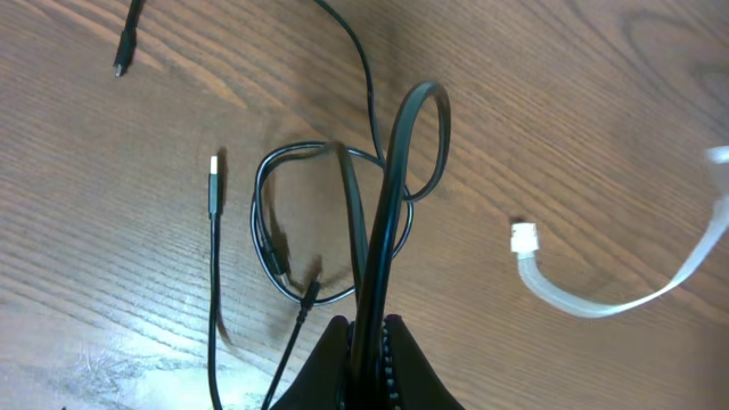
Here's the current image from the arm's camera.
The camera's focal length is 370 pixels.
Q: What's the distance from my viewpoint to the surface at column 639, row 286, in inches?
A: 14.8 in
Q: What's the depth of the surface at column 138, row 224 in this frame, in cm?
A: 25.8 cm
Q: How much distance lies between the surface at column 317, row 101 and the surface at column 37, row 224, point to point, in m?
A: 0.209 m
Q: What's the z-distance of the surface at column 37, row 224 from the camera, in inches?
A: 9.6 in
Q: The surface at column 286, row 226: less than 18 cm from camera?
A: Nope
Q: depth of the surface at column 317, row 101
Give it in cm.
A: 29.1 cm
